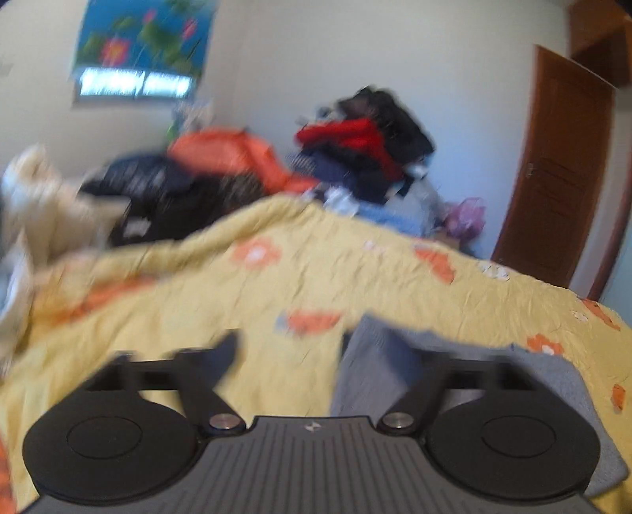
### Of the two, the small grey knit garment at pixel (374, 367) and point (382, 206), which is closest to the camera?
small grey knit garment at pixel (374, 367)

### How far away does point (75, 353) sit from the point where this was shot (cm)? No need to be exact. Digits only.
23

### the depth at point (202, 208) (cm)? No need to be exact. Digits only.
59

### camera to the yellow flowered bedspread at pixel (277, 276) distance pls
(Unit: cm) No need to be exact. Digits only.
48

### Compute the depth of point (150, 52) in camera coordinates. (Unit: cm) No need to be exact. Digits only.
146

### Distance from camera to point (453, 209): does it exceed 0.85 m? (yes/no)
Yes.

